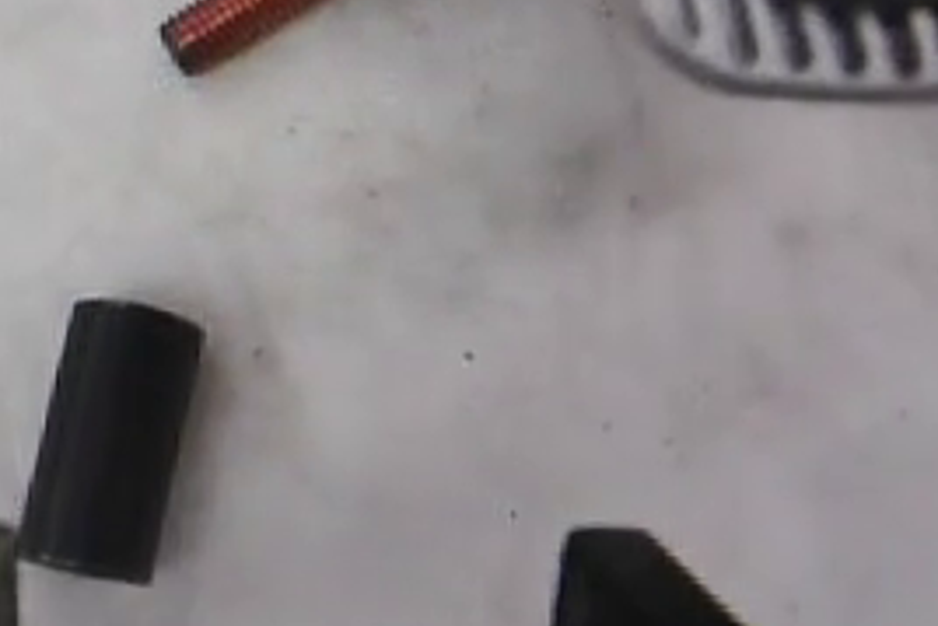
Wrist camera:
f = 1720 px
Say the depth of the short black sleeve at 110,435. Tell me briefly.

The short black sleeve at 110,435 appears at a camera distance of 21.3 centimetres.

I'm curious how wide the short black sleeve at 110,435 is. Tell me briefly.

The short black sleeve at 110,435 measures 1.7 centimetres across.

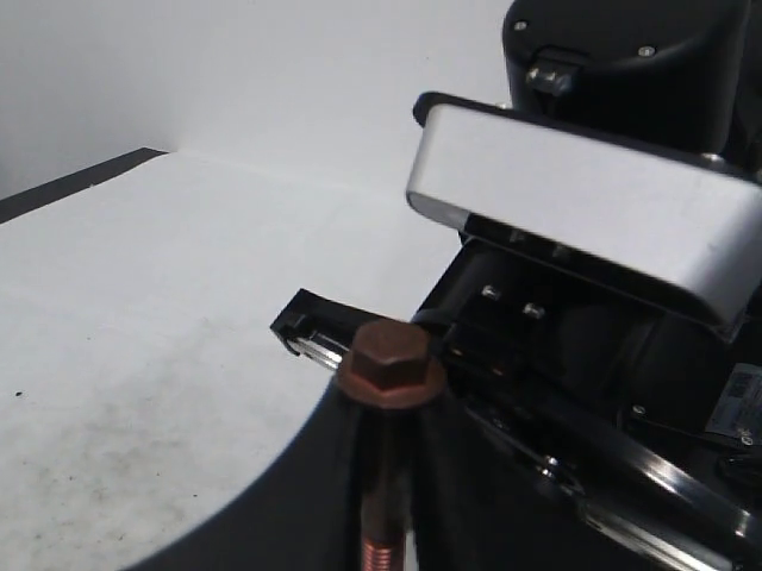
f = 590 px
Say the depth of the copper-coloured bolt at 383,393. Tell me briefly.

The copper-coloured bolt at 383,393 appears at a camera distance of 10.4 centimetres.

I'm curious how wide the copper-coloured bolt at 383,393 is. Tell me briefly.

The copper-coloured bolt at 383,393 measures 2.0 centimetres across.

